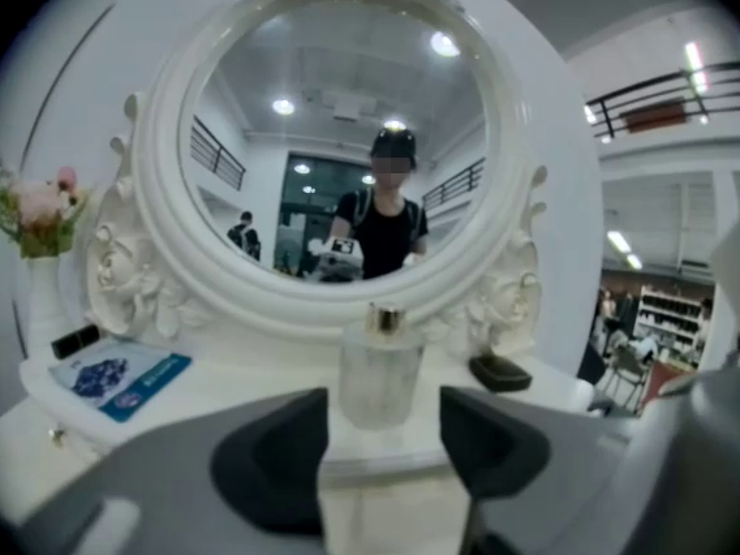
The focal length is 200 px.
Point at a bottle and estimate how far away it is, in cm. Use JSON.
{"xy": [381, 368], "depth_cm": 13.0}
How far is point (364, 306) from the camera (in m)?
0.192
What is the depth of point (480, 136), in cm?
247.1
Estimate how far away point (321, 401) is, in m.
0.085
